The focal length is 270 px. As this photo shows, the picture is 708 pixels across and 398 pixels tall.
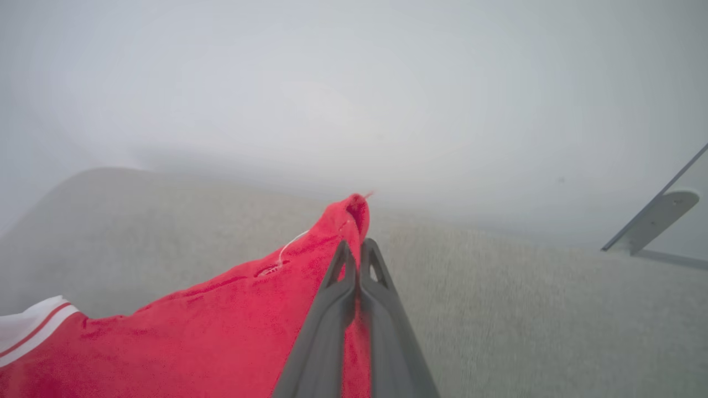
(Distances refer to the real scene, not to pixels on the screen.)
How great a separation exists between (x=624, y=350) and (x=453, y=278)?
13.2cm

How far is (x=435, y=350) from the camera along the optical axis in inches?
8.36

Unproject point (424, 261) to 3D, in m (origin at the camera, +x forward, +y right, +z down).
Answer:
(0.265, 0.070, 0.061)

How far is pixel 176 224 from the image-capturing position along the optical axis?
1.165 feet

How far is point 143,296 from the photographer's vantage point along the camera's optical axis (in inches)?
11.26

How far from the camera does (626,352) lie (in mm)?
192

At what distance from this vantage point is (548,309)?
0.722 feet

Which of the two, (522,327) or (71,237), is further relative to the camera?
(71,237)

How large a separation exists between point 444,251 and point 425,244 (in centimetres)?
2.0

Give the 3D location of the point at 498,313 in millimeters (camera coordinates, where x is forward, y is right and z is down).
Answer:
(223, 121, 95)

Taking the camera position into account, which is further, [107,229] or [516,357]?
[107,229]

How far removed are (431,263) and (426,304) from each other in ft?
0.131

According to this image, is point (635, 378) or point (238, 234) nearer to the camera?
point (635, 378)

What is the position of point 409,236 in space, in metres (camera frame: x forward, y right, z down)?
(0.287, 0.060, 0.039)

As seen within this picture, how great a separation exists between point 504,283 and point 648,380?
113 millimetres

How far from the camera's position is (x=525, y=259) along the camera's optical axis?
0.827ft

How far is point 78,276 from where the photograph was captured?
326 millimetres

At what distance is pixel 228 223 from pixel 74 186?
0.392 meters

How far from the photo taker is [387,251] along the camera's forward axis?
27.7 cm

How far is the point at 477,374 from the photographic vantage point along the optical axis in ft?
0.650

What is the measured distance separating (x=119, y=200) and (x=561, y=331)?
578 millimetres
